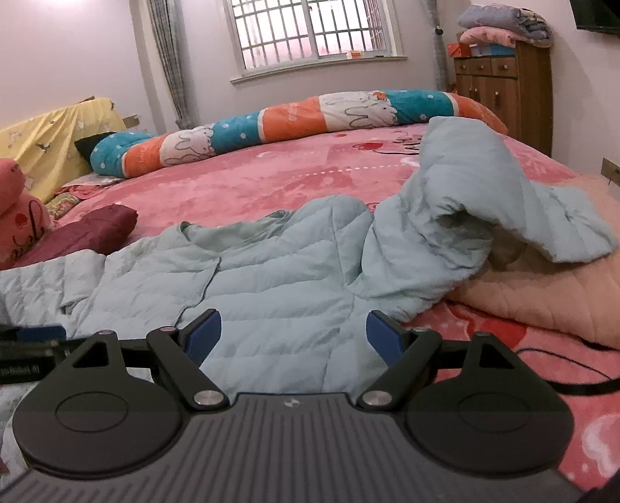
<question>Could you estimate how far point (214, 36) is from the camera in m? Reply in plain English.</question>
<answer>Somewhere near 1.89 m.</answer>
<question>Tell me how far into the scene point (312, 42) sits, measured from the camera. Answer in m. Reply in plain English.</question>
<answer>Close to 1.99 m.</answer>
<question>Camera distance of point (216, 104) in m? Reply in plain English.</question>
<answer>Looks like 2.23 m.</answer>
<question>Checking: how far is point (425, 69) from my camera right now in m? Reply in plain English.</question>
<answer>Depth: 1.91 m.</answer>
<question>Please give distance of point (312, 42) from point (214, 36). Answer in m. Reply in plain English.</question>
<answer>It's about 0.87 m.</answer>
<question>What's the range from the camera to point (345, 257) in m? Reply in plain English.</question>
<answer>Looks like 0.22 m.</answer>
